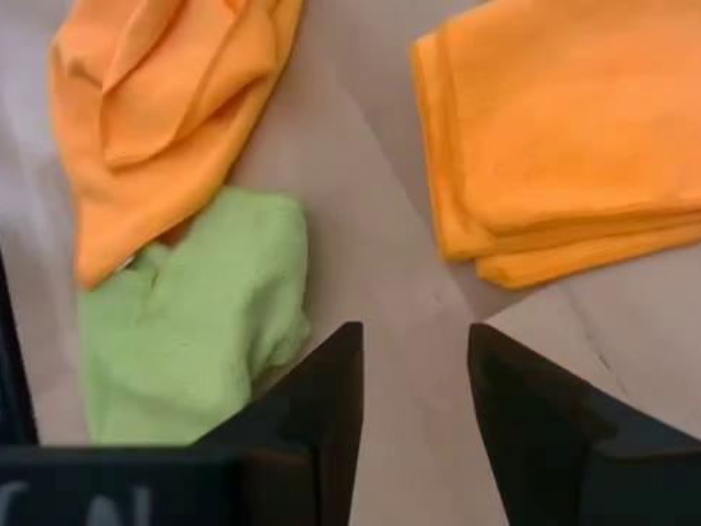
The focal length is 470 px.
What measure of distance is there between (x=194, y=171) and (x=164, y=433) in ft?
0.552

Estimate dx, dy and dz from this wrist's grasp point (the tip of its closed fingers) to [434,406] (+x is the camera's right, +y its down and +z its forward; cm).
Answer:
(2.7, 5.8, 14.4)

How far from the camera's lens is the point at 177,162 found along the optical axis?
339mm

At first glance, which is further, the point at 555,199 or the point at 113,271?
the point at 113,271

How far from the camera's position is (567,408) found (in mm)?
65

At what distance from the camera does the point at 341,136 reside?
30.4 cm

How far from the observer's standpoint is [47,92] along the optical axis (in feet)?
1.428

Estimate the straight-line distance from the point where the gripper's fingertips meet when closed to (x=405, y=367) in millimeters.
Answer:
159

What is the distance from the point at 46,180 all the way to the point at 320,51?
264 mm

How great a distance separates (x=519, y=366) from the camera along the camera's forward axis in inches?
3.15

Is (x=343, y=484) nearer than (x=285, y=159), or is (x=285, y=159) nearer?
(x=343, y=484)

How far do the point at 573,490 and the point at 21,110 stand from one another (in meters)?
0.533

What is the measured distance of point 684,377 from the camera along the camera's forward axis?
0.208 metres

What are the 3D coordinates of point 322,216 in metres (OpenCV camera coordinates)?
(-0.017, -0.029, 0.300)

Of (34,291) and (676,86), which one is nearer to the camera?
(676,86)

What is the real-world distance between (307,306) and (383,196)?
0.264 feet

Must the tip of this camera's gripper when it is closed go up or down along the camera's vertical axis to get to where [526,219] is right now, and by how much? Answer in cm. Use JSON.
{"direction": "up", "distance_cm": 4.0}

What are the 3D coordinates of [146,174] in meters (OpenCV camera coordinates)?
(-0.146, -0.064, 0.353)

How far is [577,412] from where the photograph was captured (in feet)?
0.208

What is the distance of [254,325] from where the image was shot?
266 mm

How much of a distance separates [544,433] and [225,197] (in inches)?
11.31

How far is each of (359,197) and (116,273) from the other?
7.17 inches

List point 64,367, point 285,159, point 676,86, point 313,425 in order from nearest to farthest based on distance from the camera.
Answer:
point 313,425
point 676,86
point 285,159
point 64,367

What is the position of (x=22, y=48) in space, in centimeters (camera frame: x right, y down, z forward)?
(-30.5, -20.0, 46.3)

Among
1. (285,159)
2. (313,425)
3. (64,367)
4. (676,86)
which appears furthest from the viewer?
(64,367)

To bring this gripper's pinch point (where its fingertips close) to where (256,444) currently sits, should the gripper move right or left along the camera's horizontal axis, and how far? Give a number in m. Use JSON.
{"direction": "left", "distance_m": 0.029}

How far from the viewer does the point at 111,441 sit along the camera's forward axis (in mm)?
318
